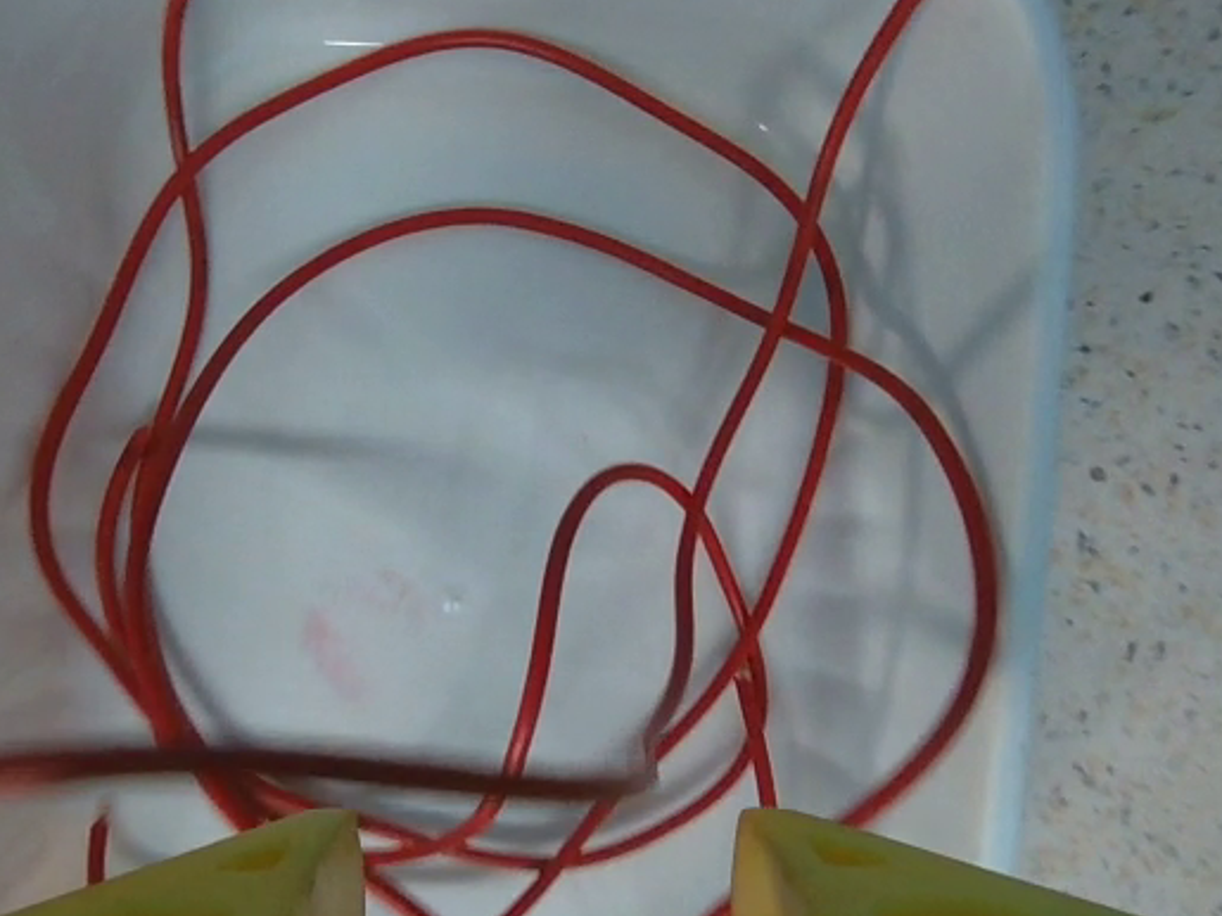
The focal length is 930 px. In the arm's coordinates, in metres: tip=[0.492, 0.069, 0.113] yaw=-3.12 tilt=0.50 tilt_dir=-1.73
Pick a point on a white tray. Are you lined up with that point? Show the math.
White tray: pixel (402, 435)
Spot straight below the gripper: (501, 704)
Error right in the image ≈ -0.019 m
Error up in the image ≈ 0.053 m
Image right, in the arm's axes = (cos(yaw), sin(yaw)) = (cos(-3.12), sin(-3.12)) = (-1.000, -0.022)
Image up, in the arm's axes = (-sin(yaw), cos(yaw)) = (0.022, -1.000)
Move = error right × image right + error up × image up = -0.019 × (-1.000, -0.022) + 0.053 × (0.022, -1.000) = (0.020, -0.053) m
New position = tip + move = (0.492, 0.069) + (0.020, -0.053) = (0.512, 0.016) m
Length of the move = √(0.020² + (-0.053)²) = 0.057 m
Lined up (within 0.02 m)? 0.057 ≥ 0.02, so no
